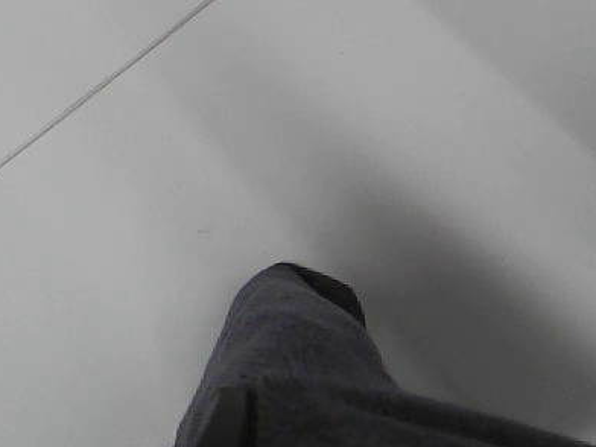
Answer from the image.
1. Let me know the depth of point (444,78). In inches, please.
19 inches
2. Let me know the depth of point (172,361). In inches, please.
17 inches
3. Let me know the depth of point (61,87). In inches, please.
20 inches
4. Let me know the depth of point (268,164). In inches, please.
18 inches
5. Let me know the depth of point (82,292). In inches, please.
18 inches
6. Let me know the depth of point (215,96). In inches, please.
19 inches
